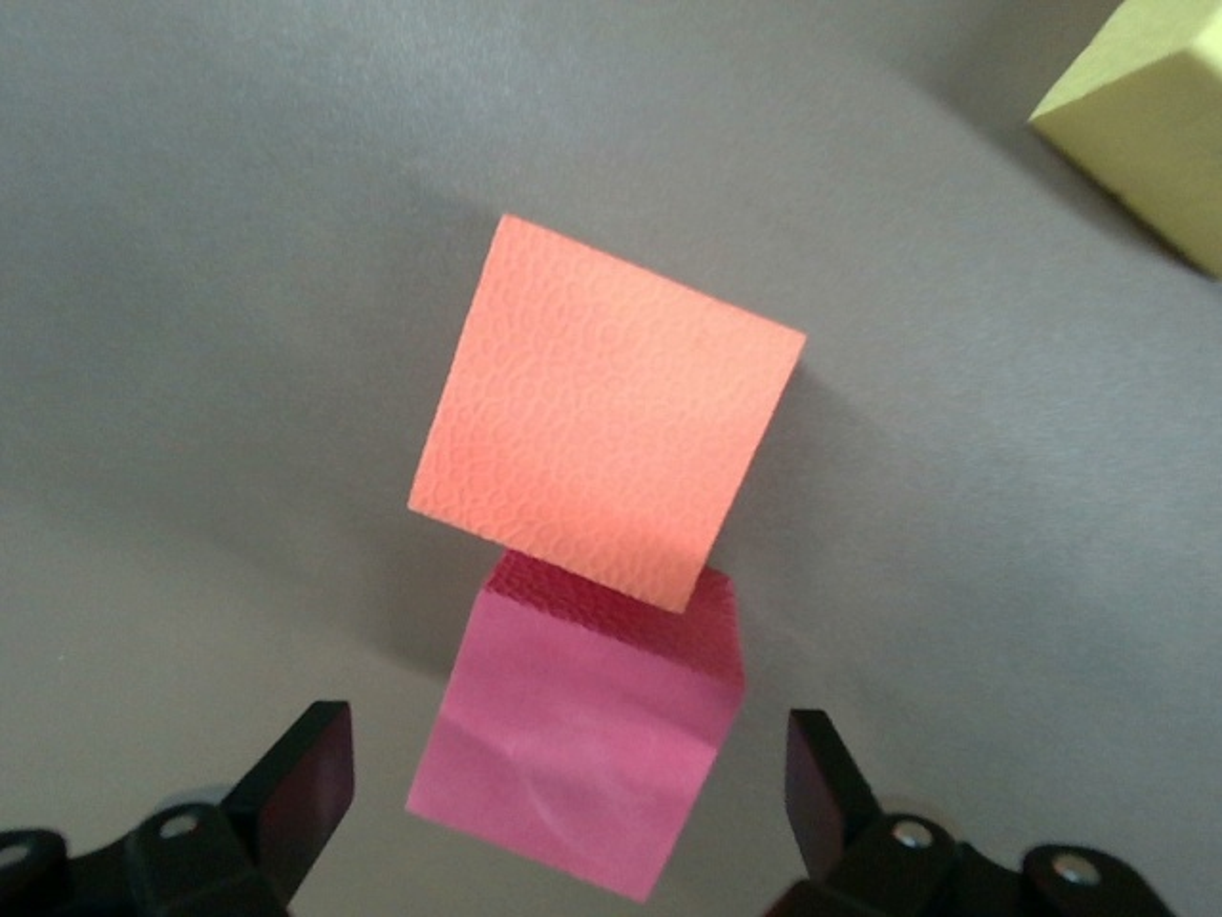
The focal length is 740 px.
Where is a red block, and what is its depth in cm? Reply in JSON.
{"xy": [583, 757], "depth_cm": 16.0}
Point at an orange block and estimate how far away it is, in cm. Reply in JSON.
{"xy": [602, 440], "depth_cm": 14.0}
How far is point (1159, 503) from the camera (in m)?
0.195
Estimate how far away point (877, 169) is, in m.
0.182
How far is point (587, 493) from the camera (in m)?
0.143
